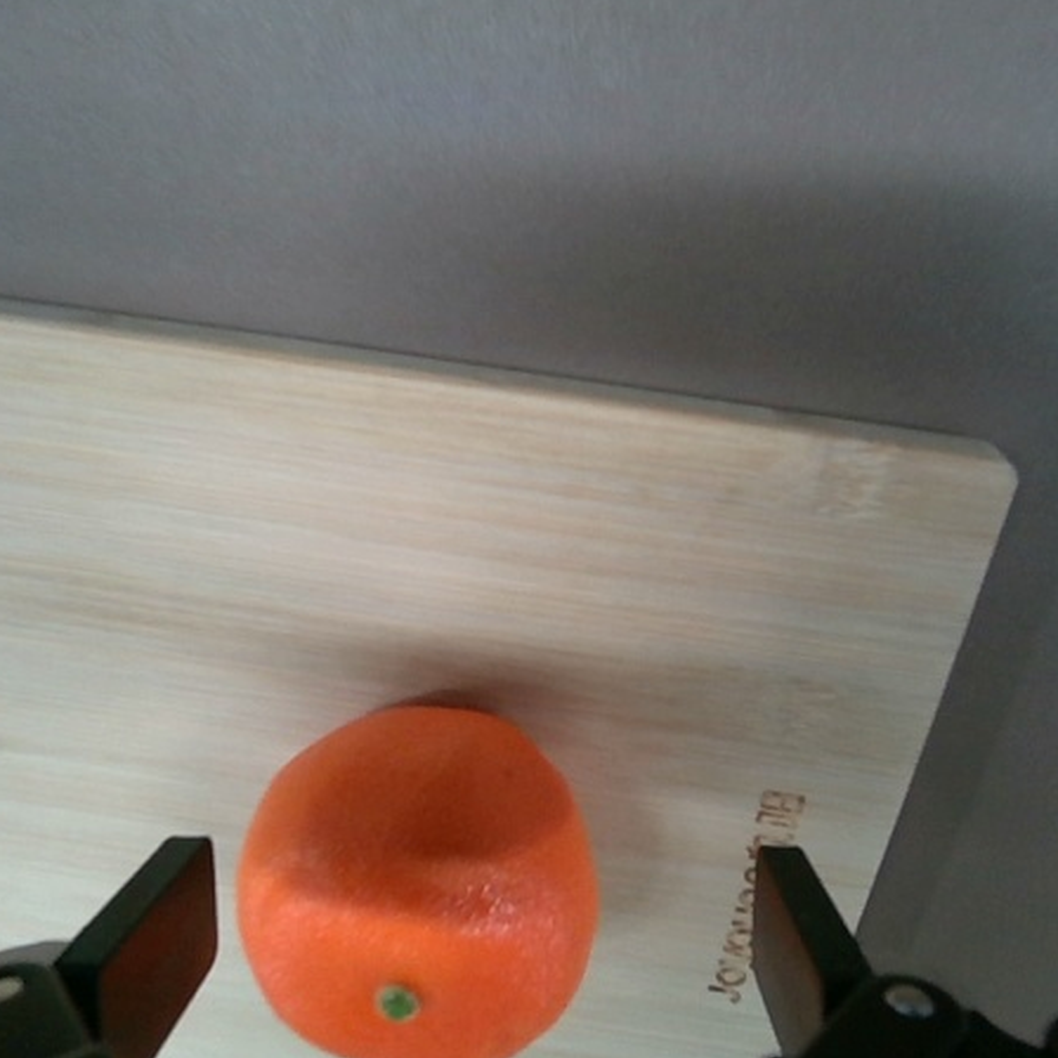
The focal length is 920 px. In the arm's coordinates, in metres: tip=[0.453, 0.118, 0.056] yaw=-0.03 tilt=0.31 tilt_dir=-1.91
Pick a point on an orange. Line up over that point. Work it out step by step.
Orange: pixel (419, 893)
Where the gripper would land: (487, 888)
Error right in the picture ≈ -0.013 m
Error up in the picture ≈ 0.000 m
Picture right, in the arm's axes = (cos(yaw), sin(yaw)) = (cos(-0.03), sin(-0.03)) = (1.000, -0.030)
Picture up, in the arm's axes = (-sin(yaw), cos(yaw)) = (0.030, 1.000)
Move = error right * picture right + error up * picture up = -0.013 * (1.000, -0.030) + 0.000 * (0.030, 1.000) = (-0.013, 0.000) m
New position = tip + move = (0.453, 0.118) + (-0.013, 0.000) = (0.440, 0.118) m
Length of the move = sqrt((-0.013)^2 + 0.000^2) = 0.013 m
Lined up already (within 0.02 m)? 0.013 < 0.02, so yes
